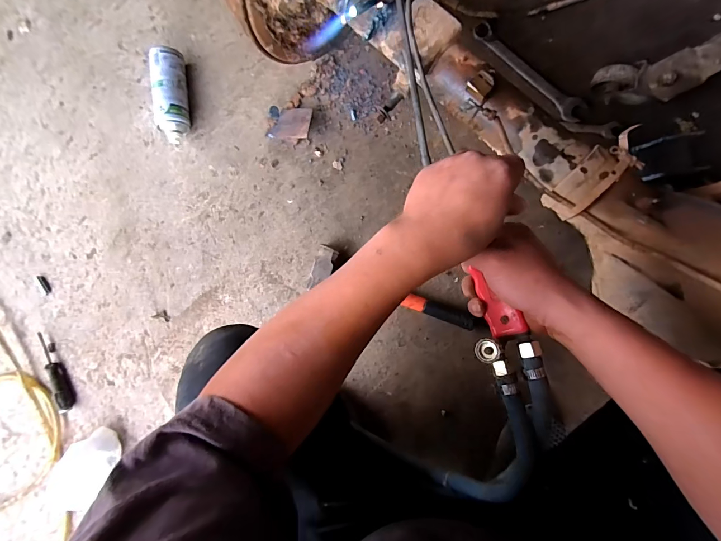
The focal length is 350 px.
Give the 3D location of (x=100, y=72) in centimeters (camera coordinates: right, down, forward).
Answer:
(-57.8, -44.0, 78.9)

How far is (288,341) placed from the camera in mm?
267

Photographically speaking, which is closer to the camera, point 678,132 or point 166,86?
point 678,132

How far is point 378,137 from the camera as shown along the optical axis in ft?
2.304

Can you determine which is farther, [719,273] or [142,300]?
[142,300]

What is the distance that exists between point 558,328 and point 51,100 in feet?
3.603

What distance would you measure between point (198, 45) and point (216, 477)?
2.778 ft

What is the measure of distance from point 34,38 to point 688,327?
1.328 m

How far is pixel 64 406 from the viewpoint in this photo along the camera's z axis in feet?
2.659

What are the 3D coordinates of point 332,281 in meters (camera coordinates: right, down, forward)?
(-0.023, 0.009, 0.286)

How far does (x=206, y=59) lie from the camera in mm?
755

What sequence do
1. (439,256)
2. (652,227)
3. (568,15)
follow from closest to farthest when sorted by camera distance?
(439,256) → (652,227) → (568,15)

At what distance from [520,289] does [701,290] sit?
0.720ft

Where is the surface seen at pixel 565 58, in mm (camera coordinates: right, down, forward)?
(373, -384, 643)

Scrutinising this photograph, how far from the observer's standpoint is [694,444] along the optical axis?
0.257 m

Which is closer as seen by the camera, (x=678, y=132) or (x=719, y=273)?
(x=719, y=273)

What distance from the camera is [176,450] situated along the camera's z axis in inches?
9.47

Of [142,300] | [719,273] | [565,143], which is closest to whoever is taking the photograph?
[719,273]

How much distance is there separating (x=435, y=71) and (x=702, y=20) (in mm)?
497

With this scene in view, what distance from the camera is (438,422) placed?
0.673 metres

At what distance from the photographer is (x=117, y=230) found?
2.630ft

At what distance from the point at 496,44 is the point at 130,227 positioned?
84.0 cm

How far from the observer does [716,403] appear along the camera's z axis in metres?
0.247
